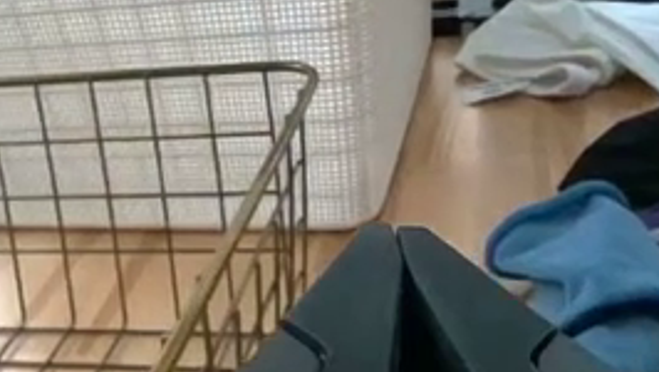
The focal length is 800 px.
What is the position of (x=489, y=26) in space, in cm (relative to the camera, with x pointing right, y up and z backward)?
(15.4, 15.5, -76.9)

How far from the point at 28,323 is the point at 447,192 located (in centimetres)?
28.0

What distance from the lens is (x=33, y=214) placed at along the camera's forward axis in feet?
1.768

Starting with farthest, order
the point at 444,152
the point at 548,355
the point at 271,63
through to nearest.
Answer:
the point at 444,152 → the point at 271,63 → the point at 548,355

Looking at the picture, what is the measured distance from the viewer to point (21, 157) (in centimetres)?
49.8

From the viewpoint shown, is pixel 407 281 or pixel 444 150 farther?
pixel 444 150

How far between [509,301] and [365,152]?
373 millimetres

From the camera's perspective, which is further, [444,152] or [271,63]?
[444,152]

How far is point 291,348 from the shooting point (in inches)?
2.81

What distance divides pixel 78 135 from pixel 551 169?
31.8 centimetres

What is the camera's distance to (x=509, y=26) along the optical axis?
29.98 inches

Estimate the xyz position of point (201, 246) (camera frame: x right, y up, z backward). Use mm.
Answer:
(-81, -38, -513)

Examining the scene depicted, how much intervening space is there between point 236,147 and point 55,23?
0.397ft

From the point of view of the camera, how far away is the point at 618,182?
49.9cm

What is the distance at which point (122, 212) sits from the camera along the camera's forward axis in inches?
20.65

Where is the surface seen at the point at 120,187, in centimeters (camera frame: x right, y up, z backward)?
(-13.1, 0.0, -50.5)

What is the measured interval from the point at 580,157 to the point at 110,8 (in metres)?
0.309

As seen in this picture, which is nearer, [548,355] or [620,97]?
[548,355]

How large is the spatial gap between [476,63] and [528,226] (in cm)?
37.2

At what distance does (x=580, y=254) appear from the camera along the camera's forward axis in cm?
35.2

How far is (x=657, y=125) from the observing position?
20.76 inches

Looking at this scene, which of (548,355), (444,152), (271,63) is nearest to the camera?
(548,355)

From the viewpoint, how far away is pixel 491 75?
0.727m
